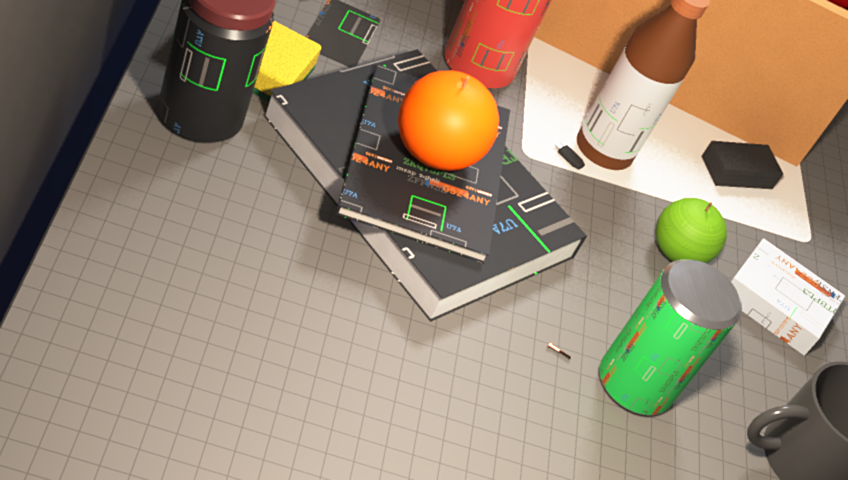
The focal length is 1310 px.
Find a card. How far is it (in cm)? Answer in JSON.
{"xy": [343, 32], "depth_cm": 123.0}
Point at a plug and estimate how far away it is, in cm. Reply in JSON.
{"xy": [570, 156], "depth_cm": 120.4}
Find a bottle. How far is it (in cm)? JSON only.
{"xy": [641, 85], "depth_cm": 114.8}
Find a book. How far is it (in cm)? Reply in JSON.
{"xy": [415, 186], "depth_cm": 106.3}
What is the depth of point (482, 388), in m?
1.00
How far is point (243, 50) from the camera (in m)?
1.01
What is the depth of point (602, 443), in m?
1.00
